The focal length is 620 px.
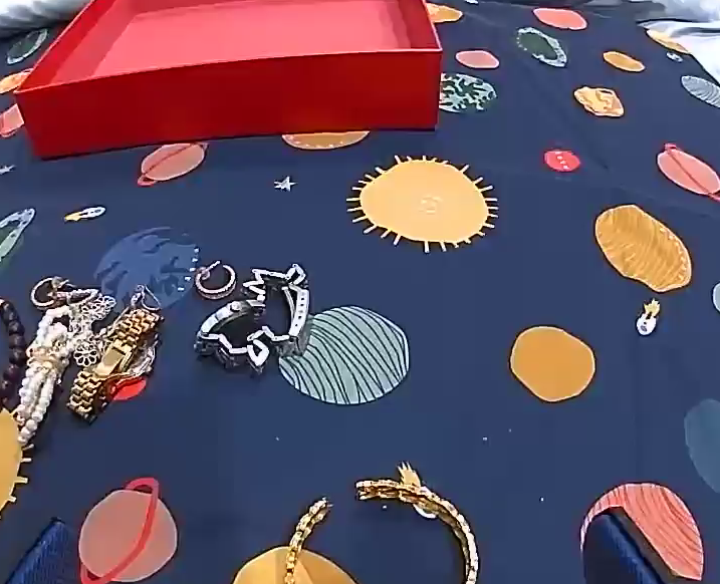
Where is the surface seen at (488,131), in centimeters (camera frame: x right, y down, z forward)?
(7.3, -9.2, 34.4)

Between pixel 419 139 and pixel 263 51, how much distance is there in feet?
0.529

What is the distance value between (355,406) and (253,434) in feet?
0.125

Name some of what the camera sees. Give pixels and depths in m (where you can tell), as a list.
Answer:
- gold bangle (382, 566)
- bed (531, 376): 0.229 m

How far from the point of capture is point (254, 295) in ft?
0.809

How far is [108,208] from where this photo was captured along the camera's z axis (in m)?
0.302

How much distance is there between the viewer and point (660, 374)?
0.228 metres

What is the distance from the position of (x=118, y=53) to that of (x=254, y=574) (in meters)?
0.411

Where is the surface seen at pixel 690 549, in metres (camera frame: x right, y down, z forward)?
(0.114, 0.084, 0.177)

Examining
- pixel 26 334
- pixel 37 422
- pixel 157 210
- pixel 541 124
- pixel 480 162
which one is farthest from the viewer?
pixel 541 124

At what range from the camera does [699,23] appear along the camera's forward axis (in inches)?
20.47

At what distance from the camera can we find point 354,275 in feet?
0.872

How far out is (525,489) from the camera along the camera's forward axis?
197mm

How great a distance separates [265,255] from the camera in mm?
274

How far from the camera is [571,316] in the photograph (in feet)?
0.818

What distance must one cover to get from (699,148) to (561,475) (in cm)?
26.0

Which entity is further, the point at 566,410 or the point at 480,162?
the point at 480,162
